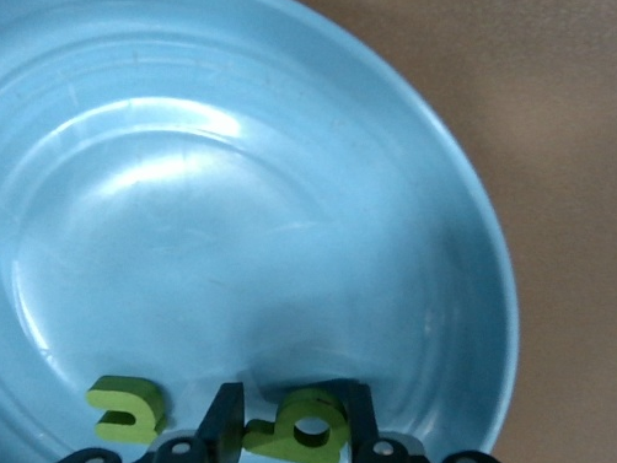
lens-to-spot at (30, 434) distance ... 18 cm
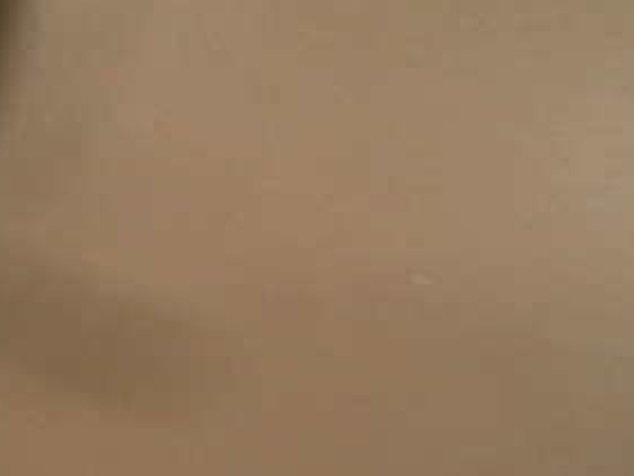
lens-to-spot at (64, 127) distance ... 27 cm
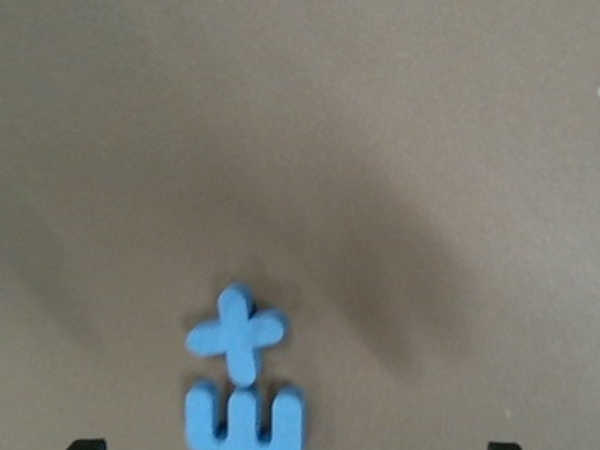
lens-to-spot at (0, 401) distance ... 21 cm
